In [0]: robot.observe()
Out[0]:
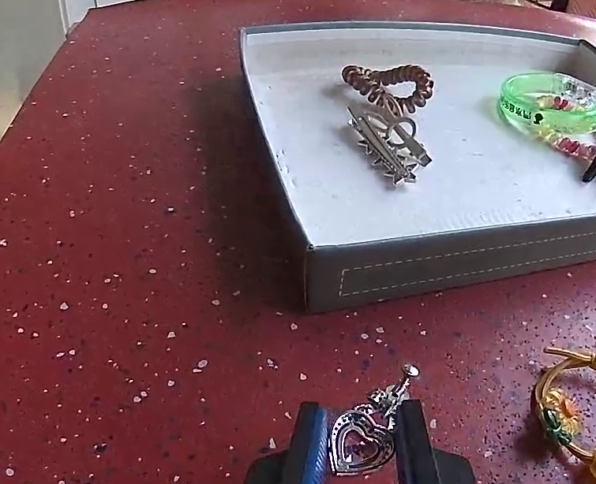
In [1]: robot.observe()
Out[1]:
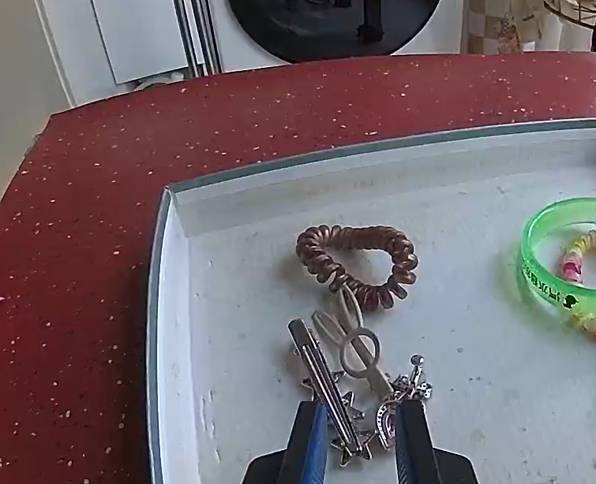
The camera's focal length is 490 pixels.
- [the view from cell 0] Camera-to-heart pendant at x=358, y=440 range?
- Around 12.3 cm
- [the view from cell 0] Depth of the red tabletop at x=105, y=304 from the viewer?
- Around 19.4 cm
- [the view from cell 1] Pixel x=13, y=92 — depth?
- Around 78.2 cm
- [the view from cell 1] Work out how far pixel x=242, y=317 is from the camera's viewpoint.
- Around 22.0 cm
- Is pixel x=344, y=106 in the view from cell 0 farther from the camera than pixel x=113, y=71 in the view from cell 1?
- Nope
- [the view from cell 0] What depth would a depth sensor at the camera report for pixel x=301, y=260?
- Around 17.6 cm
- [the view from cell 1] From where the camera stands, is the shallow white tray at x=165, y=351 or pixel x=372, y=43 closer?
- The shallow white tray at x=165, y=351
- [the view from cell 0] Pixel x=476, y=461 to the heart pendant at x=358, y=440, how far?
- Around 5.4 cm
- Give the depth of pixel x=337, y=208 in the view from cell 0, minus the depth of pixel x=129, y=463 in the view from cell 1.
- 5.1 cm
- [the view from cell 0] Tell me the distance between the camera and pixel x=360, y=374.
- Around 17.1 cm
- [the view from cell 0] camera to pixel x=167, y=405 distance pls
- Around 16.3 cm
